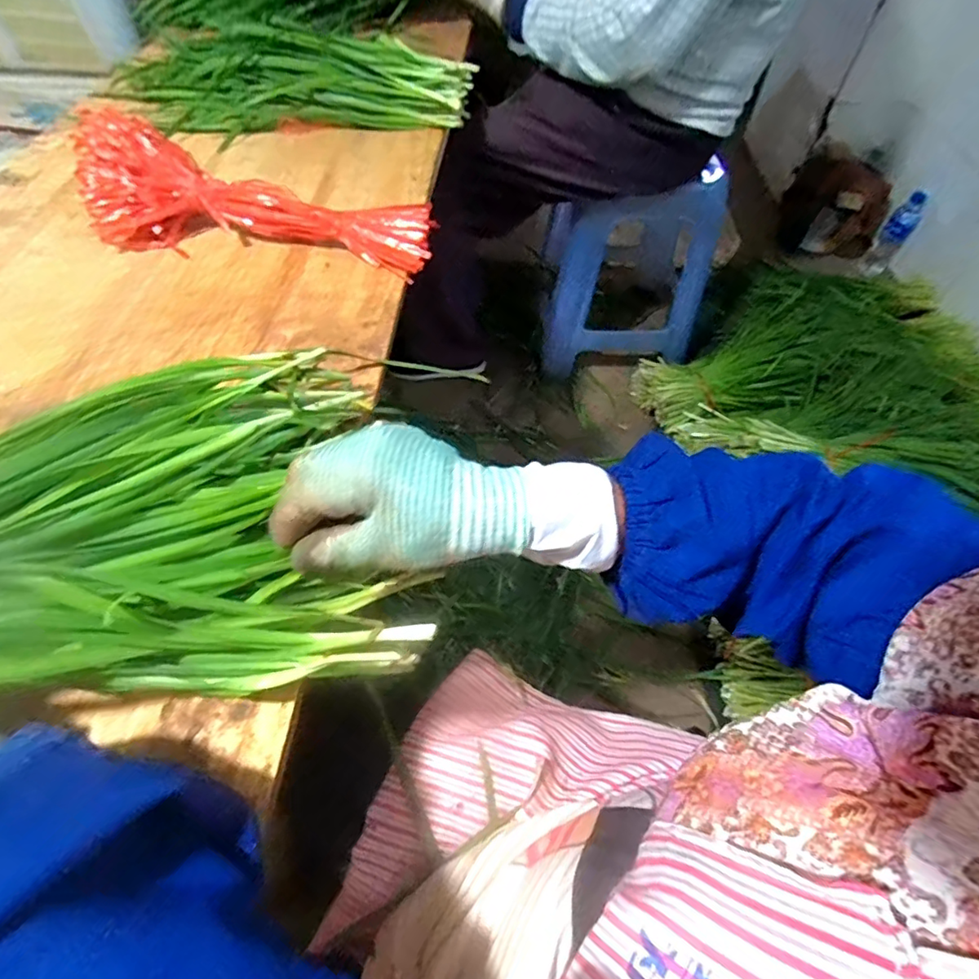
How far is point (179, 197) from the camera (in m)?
0.460
